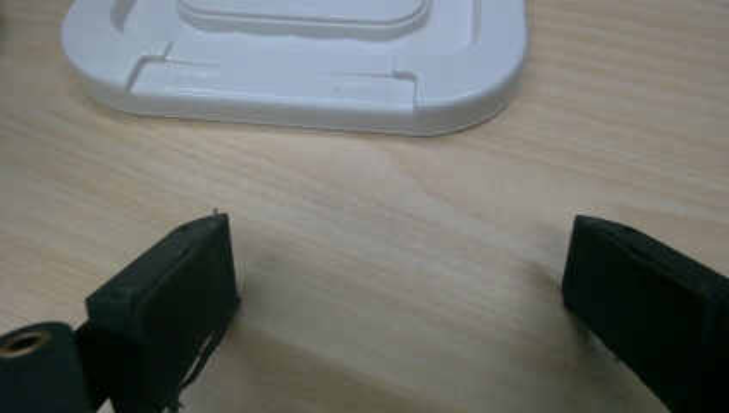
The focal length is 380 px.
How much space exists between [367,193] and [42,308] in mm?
93

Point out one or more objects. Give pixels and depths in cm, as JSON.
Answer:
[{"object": "white lid", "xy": [296, 64], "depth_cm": 13.2}]

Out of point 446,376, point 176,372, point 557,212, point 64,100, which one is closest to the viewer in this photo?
point 176,372

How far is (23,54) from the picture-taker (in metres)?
0.144

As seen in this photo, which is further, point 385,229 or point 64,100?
point 64,100

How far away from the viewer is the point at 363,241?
10.7 cm

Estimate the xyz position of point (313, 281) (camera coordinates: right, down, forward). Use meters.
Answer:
(-0.014, 0.020, 0.102)

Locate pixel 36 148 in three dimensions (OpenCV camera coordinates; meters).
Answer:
(-0.109, -0.019, 0.123)

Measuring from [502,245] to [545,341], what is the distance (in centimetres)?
2.7

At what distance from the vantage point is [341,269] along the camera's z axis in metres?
0.103

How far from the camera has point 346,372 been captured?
0.298 ft

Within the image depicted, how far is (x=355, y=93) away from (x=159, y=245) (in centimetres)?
7.5

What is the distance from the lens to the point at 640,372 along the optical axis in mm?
67

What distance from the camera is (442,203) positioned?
4.42 inches

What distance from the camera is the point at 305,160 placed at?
0.120 metres

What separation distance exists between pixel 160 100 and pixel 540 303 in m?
0.130

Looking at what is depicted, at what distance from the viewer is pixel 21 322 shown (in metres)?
0.097

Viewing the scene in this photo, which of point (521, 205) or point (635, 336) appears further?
point (521, 205)
